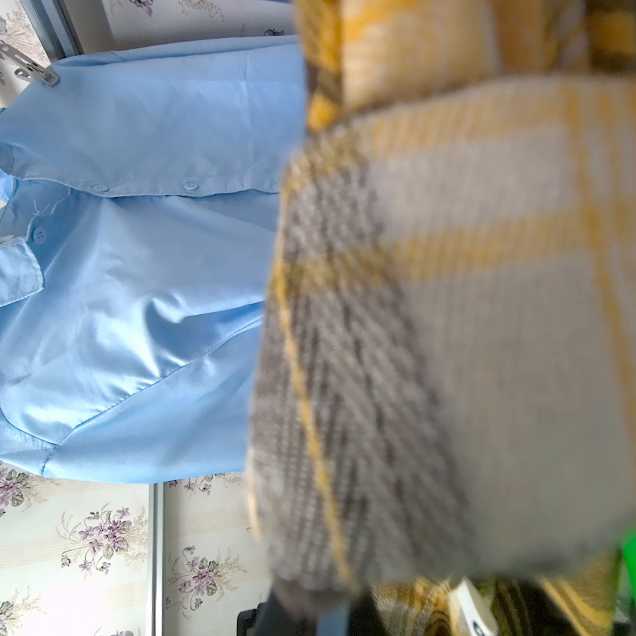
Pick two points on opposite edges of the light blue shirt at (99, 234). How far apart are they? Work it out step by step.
Actual span ≈ 40.1 cm
Endpoints: (56, 476), (132, 51)
Span in the image = √((132 − 56)² + (476 − 51)²) = 432 px
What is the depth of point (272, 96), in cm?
38.5
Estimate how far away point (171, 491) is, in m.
0.806
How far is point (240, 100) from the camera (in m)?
0.383
